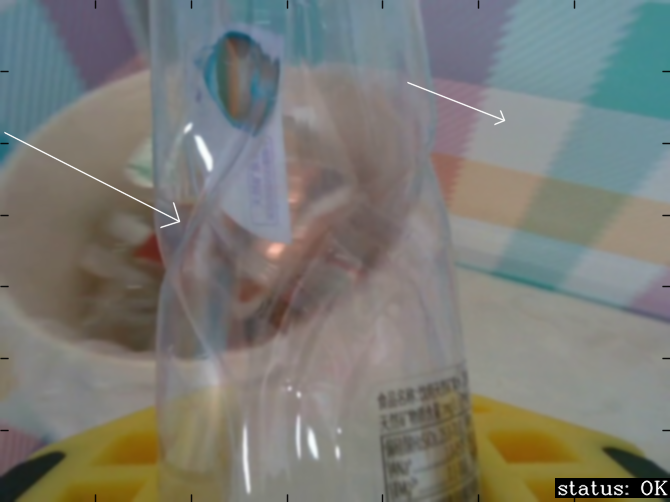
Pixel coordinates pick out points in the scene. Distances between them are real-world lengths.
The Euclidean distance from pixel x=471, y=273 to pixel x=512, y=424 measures 52 cm.
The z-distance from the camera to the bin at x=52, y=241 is 28 cm.
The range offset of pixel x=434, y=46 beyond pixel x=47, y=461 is 32 cm.
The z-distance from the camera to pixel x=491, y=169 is 46 cm.
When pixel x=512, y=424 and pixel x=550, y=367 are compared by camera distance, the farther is pixel x=550, y=367.
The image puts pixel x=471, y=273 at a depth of 56 cm.
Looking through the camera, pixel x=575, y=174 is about 43 cm away.
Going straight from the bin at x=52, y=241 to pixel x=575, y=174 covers 47 cm.
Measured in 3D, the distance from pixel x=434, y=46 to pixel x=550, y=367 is 38 cm.
